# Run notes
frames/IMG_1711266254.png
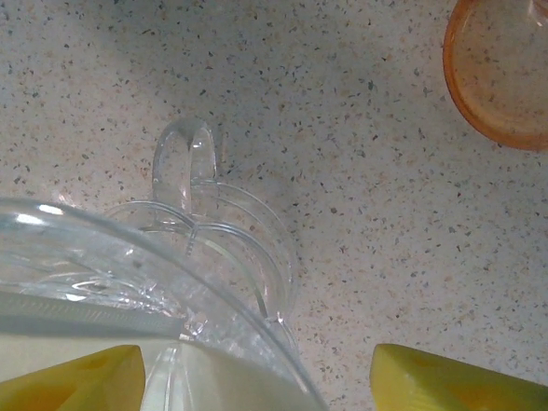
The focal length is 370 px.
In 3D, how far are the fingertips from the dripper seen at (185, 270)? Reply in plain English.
Distance from the fingertips to the dripper seen at (185, 270): 14.4 cm.
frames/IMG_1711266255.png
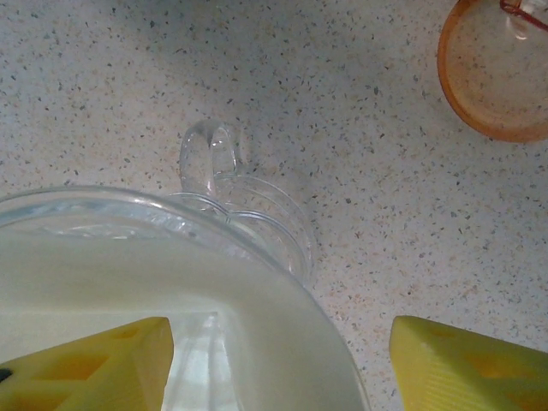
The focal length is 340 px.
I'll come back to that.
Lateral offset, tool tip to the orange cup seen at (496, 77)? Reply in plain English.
The left/right displacement of the orange cup seen at (496, 77) relative to the tool tip is 14.1 cm to the right.
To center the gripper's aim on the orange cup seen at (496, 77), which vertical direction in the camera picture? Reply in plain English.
To point straight at the orange cup seen at (496, 77), the robot's hand shifts in its camera picture up.
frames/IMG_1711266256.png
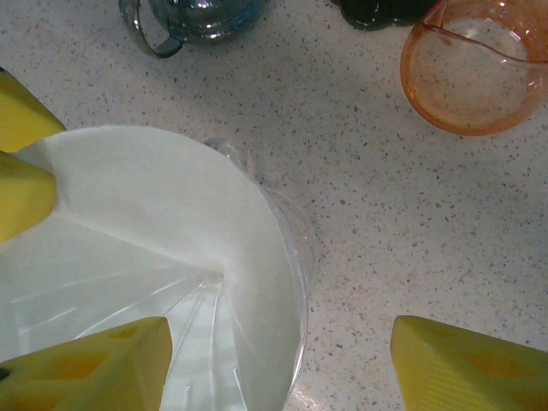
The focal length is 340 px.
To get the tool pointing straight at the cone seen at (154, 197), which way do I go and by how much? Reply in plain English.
The gripper is lined up with the cone seen at (154, 197) once it moves 4.3 cm to the left and 2.5 cm up.
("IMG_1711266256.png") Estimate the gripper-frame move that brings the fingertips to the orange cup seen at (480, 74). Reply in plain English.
The gripper-frame move from the fingertips to the orange cup seen at (480, 74) is 15.4 cm to the right, 5.3 cm up and 20.5 cm forward.
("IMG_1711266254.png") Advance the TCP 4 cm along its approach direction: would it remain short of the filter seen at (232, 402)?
yes
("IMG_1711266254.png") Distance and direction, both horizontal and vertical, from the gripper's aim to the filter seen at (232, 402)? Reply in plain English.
You point straight at the filter seen at (232, 402) after moving 1.3 cm to the left and 12.5 cm down.
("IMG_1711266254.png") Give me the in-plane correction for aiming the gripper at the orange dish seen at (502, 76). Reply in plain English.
You point straight at the orange dish seen at (502, 76) after moving 13.9 cm to the right and 5.9 cm up.
